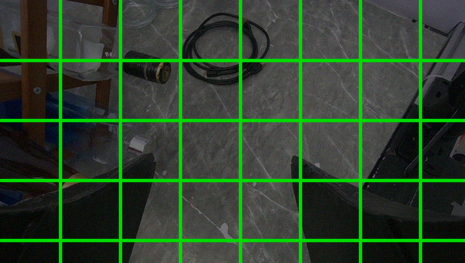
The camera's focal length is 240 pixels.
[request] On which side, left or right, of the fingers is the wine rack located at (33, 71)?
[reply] left
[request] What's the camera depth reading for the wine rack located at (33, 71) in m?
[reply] 0.245
